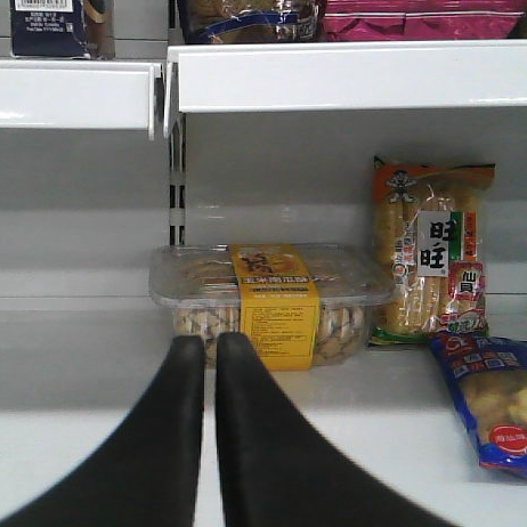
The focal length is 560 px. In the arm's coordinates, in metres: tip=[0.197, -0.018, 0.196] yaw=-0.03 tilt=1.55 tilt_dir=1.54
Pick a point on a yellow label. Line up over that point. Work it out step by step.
Yellow label: pixel (274, 306)
Going straight down, the gripper lands: below the picture
Gap right in the picture ≈ 0.068 m
Gap up in the picture ≈ 0.355 m
Picture right, in the arm's axes = (cos(yaw), sin(yaw)) = (cos(-0.03), sin(-0.03)) = (1.000, -0.030)
Picture up, in the arm's axes = (-sin(yaw), cos(yaw)) = (0.030, 1.000)
Move = gap right * picture right + gap up * picture up = 0.068 * (1.000, -0.030) + 0.355 * (0.030, 1.000) = (0.079, 0.353) m
Target = tip + move = (0.197, -0.018) + (0.079, 0.353) = (0.276, 0.335) m
Length of the move = sqrt(0.079^2 + 0.353^2) = 0.362 m
Lined up already (within 0.02 m)? 0.362 >= 0.02, so no
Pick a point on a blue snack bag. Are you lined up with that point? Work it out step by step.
Blue snack bag: pixel (509, 402)
Going straight down, the gripper lands: below the picture
Gap right in the picture ≈ 0.248 m
Gap up in the picture ≈ 0.269 m
Picture right, in the arm's axes = (cos(yaw), sin(yaw)) = (cos(-0.03), sin(-0.03)) = (1.000, -0.030)
Picture up, in the arm's axes = (-sin(yaw), cos(yaw)) = (0.030, 1.000)
Move = gap right * picture right + gap up * picture up = 0.248 * (1.000, -0.030) + 0.269 * (0.030, 1.000) = (0.256, 0.262) m
Target = tip + move = (0.197, -0.018) + (0.256, 0.262) = (0.453, 0.244) m
Length of the move = sqrt(0.256^2 + 0.262^2) = 0.366 m
Lined up (within 0.02 m)? 0.366 >= 0.02, so no
